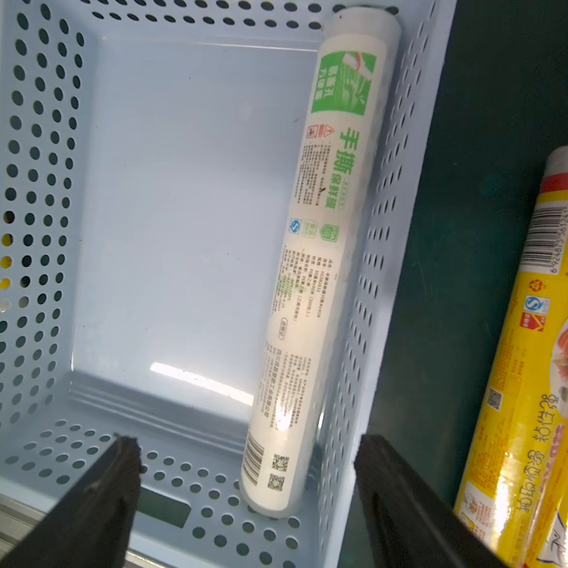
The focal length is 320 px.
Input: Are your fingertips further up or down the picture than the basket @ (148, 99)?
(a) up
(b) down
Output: (b) down
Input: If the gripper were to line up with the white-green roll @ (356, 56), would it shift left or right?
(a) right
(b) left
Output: (a) right
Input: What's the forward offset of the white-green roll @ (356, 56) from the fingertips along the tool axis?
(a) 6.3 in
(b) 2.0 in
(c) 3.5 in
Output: (a) 6.3 in
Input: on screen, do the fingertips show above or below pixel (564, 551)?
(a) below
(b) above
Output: (b) above
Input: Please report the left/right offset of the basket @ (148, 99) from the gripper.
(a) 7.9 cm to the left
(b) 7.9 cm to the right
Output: (a) 7.9 cm to the left
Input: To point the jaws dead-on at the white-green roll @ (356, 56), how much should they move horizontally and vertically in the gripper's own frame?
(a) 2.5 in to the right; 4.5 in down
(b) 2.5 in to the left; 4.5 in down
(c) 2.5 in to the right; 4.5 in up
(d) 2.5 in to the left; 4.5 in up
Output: (c) 2.5 in to the right; 4.5 in up
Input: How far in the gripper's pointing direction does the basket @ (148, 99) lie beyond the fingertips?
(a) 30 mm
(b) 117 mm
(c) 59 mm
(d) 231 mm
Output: (d) 231 mm
